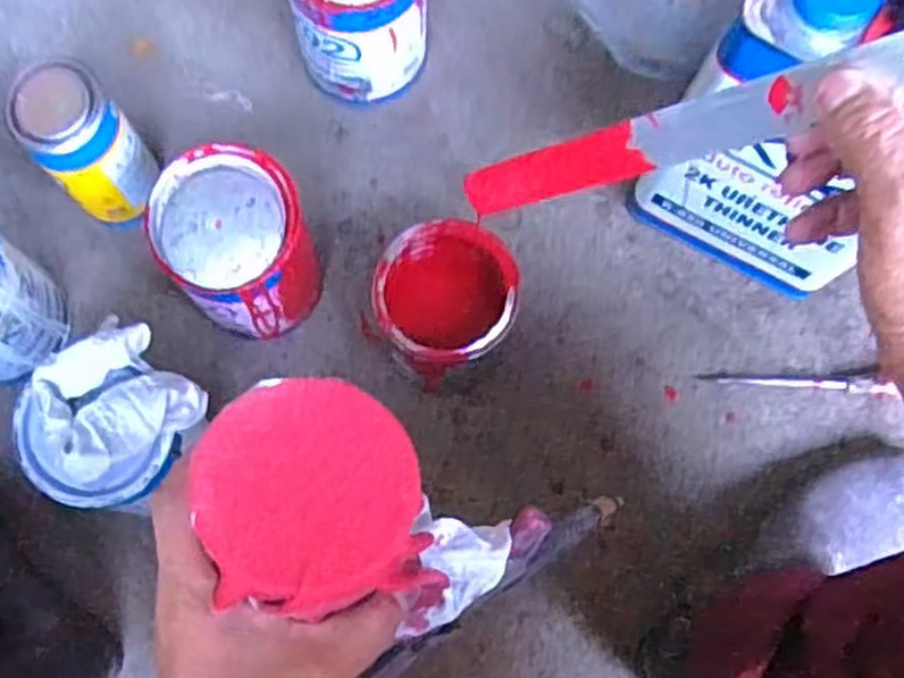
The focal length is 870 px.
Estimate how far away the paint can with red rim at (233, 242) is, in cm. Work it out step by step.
Edge pixels: (238, 144), (238, 336)
Actual size ≈ 14.1 cm
Size in pixels = 336 - 144 = 192 px
Distance = focal length · actual size / size in pixels = 870 · 14.1 / 192 = 63.9 cm
